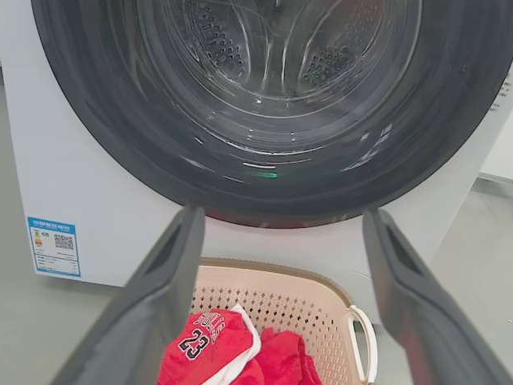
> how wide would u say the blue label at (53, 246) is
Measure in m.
roughly 0.067 metres
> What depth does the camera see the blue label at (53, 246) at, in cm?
55.3 centimetres.
